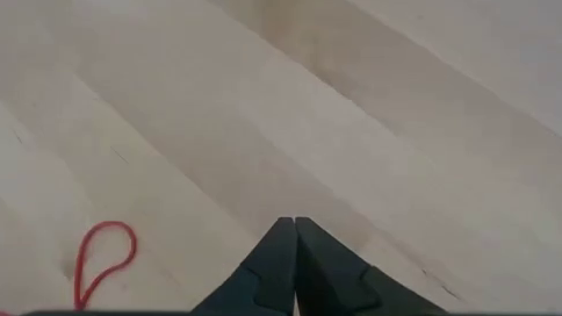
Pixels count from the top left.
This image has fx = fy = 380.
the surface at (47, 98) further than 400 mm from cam no
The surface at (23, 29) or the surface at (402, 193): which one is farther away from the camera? the surface at (23, 29)
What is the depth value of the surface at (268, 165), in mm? roughly 215 mm
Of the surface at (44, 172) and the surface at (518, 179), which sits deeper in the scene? the surface at (44, 172)
